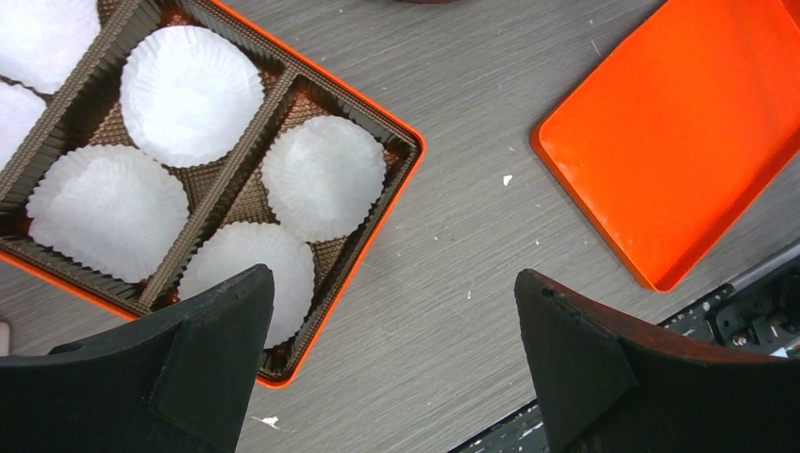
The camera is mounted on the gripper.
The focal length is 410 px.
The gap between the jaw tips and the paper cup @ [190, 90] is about 10 inches.
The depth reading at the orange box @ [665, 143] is 15 inches.
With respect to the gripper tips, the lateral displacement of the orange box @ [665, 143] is 10 inches right.
